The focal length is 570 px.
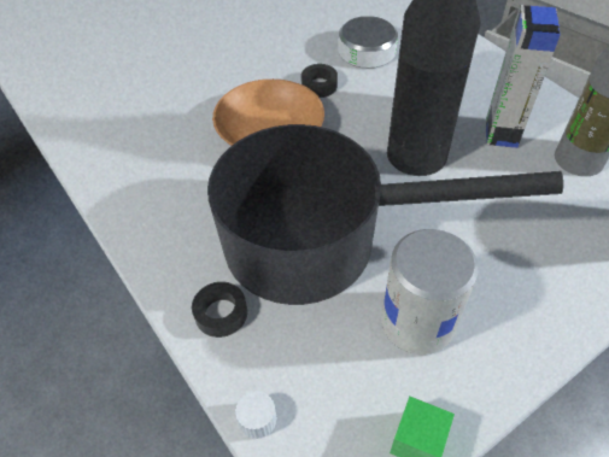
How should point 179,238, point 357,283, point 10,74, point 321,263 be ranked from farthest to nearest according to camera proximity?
point 10,74
point 179,238
point 357,283
point 321,263

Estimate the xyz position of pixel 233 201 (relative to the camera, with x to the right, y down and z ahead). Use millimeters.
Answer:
(-79, -29, 636)

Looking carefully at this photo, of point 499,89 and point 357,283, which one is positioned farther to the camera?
point 499,89

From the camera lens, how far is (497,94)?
0.686 meters

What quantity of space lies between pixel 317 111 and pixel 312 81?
0.066 m

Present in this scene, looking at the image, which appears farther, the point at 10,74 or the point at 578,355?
the point at 10,74

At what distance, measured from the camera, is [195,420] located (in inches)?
44.57

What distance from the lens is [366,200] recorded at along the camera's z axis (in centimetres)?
61.9

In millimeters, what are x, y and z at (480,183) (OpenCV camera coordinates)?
(165, -42, 529)

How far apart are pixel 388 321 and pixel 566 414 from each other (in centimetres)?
78.8

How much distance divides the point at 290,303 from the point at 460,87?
0.942 feet

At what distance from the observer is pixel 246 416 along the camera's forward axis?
486 millimetres

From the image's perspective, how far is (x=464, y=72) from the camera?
58.3 centimetres

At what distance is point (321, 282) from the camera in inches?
21.81

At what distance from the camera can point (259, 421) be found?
1.586ft

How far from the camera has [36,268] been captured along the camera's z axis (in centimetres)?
137.1

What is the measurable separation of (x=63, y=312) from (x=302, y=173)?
2.856 ft
